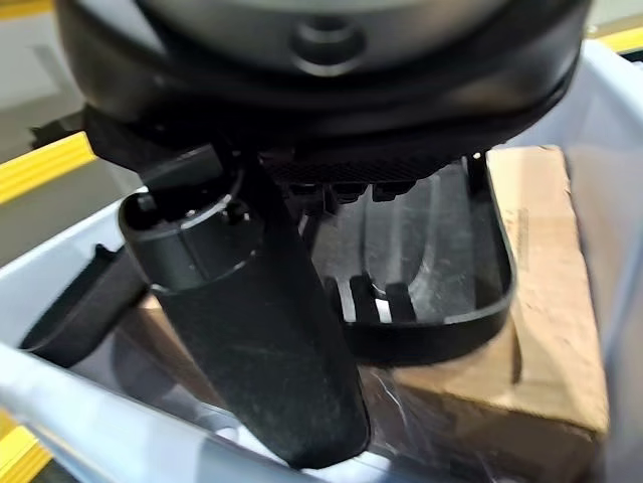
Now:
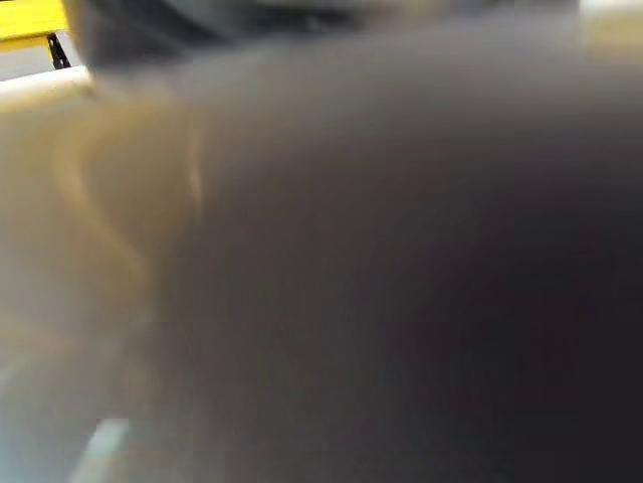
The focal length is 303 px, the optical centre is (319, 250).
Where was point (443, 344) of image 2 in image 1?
out of view
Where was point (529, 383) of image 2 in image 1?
out of view
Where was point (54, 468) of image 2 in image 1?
out of view
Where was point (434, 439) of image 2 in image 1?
out of view
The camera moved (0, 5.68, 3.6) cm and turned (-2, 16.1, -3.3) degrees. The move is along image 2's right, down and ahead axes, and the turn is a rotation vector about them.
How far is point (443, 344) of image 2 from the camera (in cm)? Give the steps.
In image 1: out of view, so can't triangulate
Estimated depth ≈ 6.6 cm
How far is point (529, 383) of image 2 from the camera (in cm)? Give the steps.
In image 1: out of view, so can't triangulate
Estimated depth ≈ 6.0 cm
